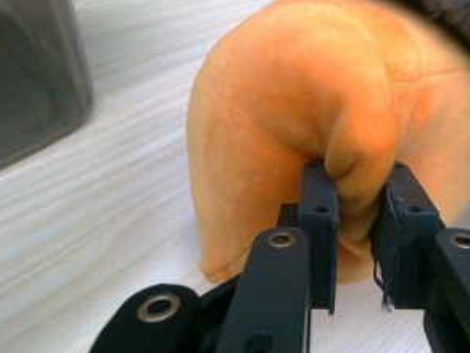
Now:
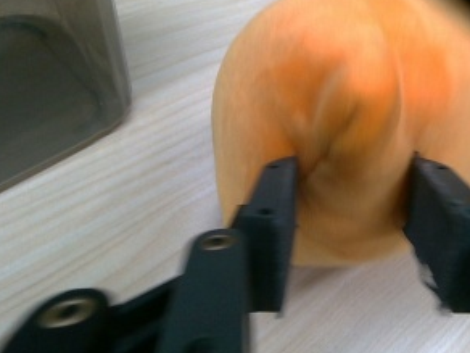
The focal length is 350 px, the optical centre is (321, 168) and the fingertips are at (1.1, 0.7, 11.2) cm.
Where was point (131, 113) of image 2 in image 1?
[92, 113]
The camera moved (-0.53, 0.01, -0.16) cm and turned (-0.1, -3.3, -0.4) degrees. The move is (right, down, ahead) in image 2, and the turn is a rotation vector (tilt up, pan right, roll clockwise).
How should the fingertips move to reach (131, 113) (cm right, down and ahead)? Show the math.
Same point in image 1: (92, 113)
Lens distortion: small
With the camera's turn undone = (92, 113) rotated by (0.1, 3.3, 0.4) degrees = (120, 113)
Disparity in x = 120 - 131 = -11 px
Pixels from centre = 120 - 321 = -201 px
Depth = (focal length × move right - pixels from centre × move ahead) / disparity = (350 × (-0.53) - (-201) × (-0.16)) / (-11) = (-185.5 - 32.16) / (-11) = -217.66 / (-11) = 19.8 cm
Right of the camera ≈ -10.9 cm
Down from the camera ≈ -3.1 cm
Offset = (right, down, depth) - fingertips = (-10.9, -3.1, 19.8) - (1.1, 0.7, 11.2) = (-12.0, -3.8, 8.6) cm
Is that point where the fingertips would close? no
